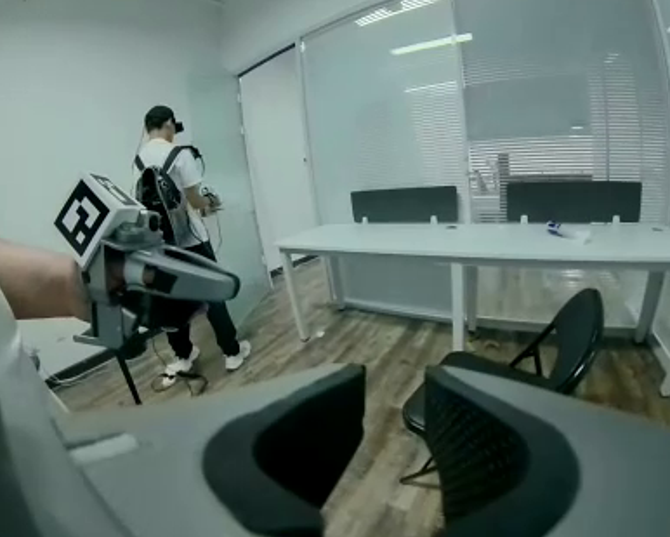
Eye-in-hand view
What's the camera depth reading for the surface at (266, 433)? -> 0.06 metres.
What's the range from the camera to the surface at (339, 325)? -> 2.07 metres.
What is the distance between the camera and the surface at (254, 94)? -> 2.27 metres.
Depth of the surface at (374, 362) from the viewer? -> 1.60 metres.
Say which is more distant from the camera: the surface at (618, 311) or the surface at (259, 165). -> The surface at (259, 165).
